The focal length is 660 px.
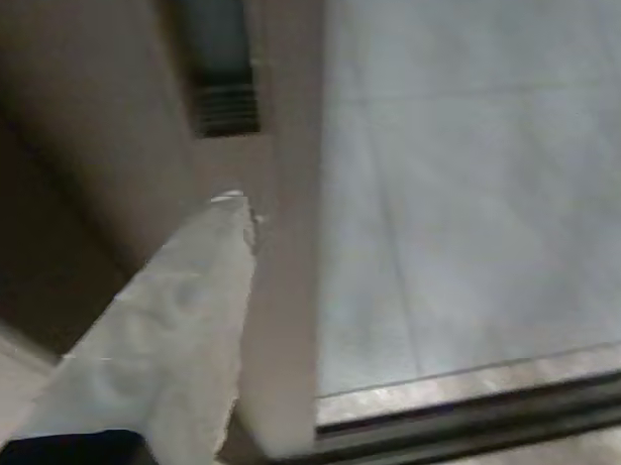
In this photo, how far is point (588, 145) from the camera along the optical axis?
1410mm

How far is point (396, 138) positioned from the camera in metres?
1.39

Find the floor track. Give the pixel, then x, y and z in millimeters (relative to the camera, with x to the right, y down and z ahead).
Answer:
(507, 419), at (353, 337, 1143)

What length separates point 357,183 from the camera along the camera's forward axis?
1352mm

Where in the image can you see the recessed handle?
(203, 25)

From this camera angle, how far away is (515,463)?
3.617 feet

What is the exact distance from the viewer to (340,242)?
1305 millimetres

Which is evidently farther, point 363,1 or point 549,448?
point 363,1

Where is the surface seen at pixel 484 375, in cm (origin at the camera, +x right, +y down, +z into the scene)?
(32.7, 27.1, 120.8)

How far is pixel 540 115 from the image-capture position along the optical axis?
4.712ft

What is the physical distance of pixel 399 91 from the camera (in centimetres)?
143.8

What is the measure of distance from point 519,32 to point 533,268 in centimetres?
59.8

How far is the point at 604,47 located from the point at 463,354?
84.8 centimetres

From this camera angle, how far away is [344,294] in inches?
49.98

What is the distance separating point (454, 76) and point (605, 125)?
1.192 feet

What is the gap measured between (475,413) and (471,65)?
78.2 centimetres

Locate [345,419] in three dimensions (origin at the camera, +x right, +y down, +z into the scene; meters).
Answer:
(0.065, 0.338, 1.191)

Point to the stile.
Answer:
[284,277]
